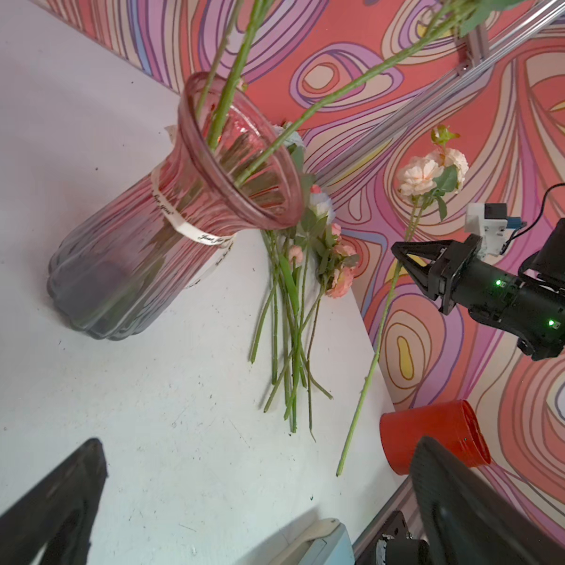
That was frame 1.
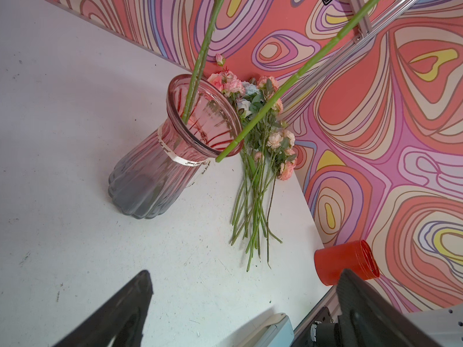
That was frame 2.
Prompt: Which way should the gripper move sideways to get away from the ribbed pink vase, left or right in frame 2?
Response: right

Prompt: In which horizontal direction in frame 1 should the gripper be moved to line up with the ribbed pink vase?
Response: left

